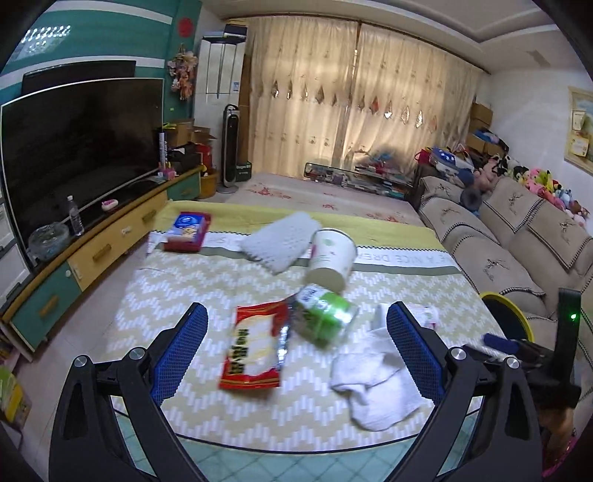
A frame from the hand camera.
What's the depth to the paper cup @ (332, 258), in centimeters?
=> 31.4 centimeters.
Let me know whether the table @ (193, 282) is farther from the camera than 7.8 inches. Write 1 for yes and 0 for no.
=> 1
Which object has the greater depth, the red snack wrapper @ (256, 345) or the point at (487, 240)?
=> The point at (487, 240).
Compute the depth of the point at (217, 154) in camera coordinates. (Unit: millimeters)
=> 2336 millimeters.
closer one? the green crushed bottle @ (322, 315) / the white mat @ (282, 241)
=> The green crushed bottle.
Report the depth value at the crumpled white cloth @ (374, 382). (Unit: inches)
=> 8.5 inches.
